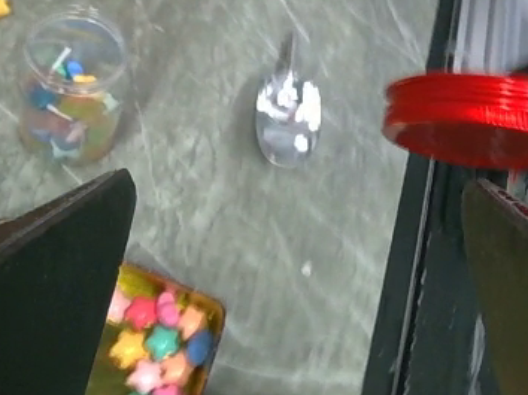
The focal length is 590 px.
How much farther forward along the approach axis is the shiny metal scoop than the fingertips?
297 mm.
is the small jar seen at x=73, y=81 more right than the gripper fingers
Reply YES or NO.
NO
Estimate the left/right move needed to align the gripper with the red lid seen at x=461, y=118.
43 mm to the right, roughly.
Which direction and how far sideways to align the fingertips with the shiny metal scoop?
Just about 27 mm to the left.
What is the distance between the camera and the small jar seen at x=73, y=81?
404 mm from the camera.
